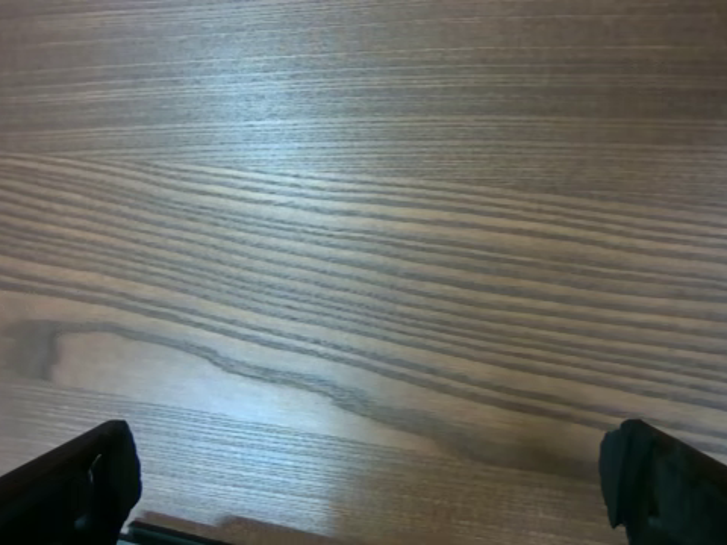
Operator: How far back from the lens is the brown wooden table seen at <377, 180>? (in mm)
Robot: 273 mm
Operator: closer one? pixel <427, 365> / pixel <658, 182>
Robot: pixel <658, 182>
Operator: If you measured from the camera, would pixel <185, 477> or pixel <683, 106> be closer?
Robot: pixel <683, 106>
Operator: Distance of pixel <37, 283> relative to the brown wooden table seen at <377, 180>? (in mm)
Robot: 248 mm
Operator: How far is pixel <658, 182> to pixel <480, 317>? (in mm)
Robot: 111 mm
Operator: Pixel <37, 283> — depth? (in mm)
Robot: 341 mm
